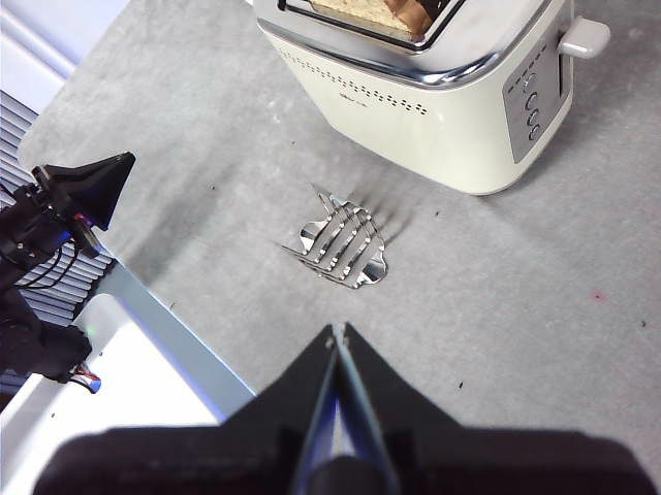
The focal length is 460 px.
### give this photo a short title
robot gripper above a kitchen counter

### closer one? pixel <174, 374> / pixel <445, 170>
pixel <445, 170>

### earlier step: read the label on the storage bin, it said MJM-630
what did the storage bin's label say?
MJM-630

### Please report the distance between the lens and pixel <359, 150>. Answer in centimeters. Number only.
53.4

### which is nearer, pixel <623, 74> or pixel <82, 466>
pixel <82, 466>

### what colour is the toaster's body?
cream or off-white

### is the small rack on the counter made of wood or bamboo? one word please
metal

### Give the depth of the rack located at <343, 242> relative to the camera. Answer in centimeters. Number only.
49.6

